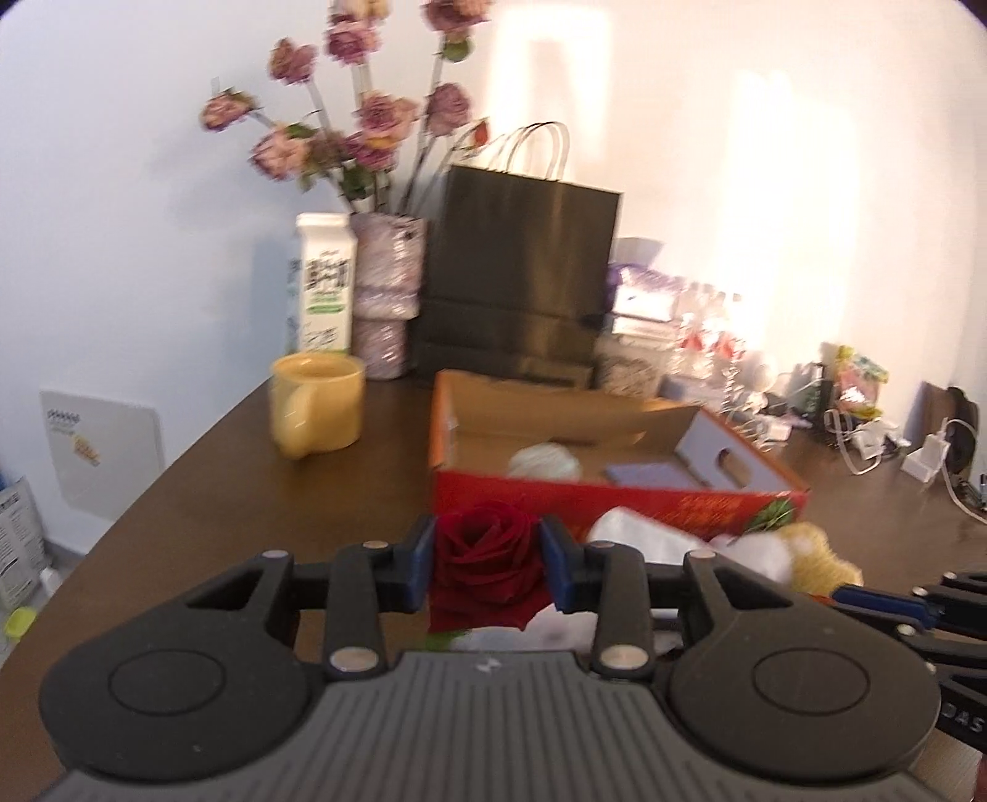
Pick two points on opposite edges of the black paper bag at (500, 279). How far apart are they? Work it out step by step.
Physical span ≈ 25.7 cm
Endpoints: (428, 268), (605, 295)
Span in the image = √((605 − 428)² + (295 − 268)²) = 179 px
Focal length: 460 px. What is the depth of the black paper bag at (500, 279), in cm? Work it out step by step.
Depth = focal length × physical span / span in the image = 460 × 25.7 / 179 = 66.0 cm
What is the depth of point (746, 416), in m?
0.712
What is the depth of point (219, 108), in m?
0.434
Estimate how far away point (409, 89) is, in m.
0.612
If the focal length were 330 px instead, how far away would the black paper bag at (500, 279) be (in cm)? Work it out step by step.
Depth = focal length × physical span / span in the image = 330 × 25.7 / 179 = 47.4 cm
